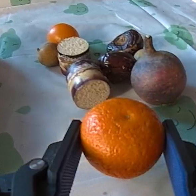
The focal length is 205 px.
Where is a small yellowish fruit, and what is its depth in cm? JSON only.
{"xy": [48, 54], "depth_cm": 20.2}
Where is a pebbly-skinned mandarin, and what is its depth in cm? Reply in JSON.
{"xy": [123, 137], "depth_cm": 9.1}
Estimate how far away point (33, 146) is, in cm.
13.5
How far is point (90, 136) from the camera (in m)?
0.10
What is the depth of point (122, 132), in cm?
9.3
